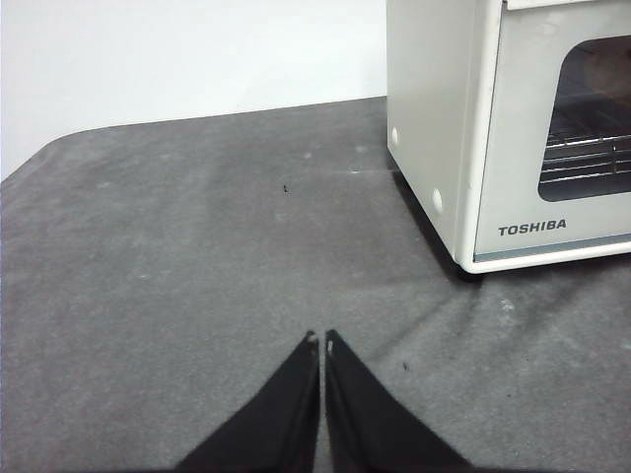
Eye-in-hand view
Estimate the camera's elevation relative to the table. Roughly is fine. The camera is at 21 cm.
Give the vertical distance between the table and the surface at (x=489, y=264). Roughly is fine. It's 3 cm up.
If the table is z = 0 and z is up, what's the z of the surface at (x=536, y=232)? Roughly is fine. Its height is 5 cm.
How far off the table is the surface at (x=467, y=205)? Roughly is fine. It's 7 cm up.
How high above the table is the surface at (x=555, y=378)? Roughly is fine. Its height is 0 cm.
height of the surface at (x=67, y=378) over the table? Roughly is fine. It's 0 cm up.
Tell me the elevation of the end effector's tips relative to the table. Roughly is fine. The drop is 11 cm.
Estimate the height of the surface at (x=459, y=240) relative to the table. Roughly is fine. It's 5 cm up.
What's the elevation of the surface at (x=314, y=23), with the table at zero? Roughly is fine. Its height is 11 cm.
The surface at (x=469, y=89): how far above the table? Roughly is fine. Its height is 14 cm.
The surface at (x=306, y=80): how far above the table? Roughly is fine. It's 4 cm up.
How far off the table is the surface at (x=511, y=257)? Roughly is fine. Its height is 3 cm.
